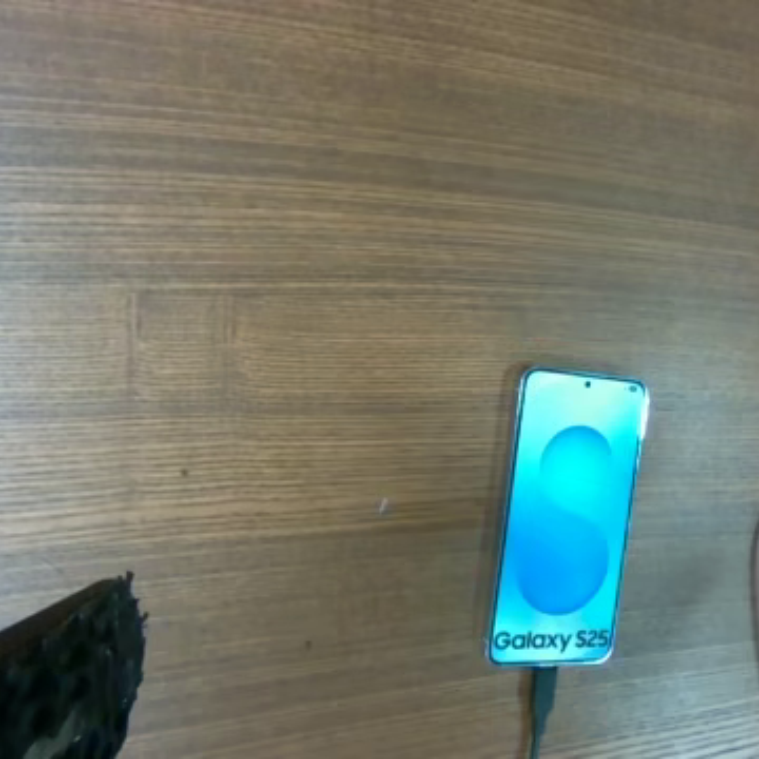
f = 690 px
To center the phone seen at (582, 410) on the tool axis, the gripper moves 5.4 centimetres to the right and 8.8 centimetres down.
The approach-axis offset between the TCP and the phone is 22.5 centimetres.
